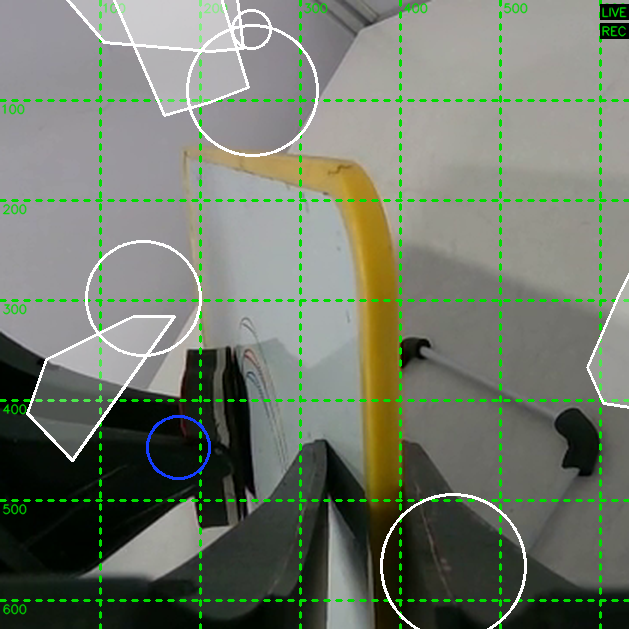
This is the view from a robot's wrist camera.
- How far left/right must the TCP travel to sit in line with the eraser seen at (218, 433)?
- Left by 5.7 cm.
